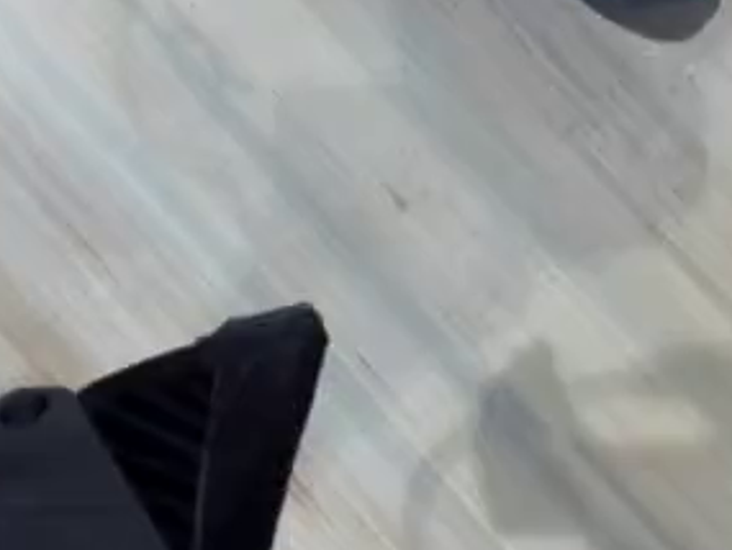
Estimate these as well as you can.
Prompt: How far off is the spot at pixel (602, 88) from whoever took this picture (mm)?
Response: 414 millimeters

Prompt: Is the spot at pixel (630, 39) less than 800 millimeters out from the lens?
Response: yes

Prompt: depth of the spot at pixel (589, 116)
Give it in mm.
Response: 415 millimeters

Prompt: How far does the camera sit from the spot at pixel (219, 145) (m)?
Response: 0.467 meters

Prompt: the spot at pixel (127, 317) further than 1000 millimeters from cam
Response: no

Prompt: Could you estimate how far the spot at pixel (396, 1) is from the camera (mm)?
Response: 442 millimeters

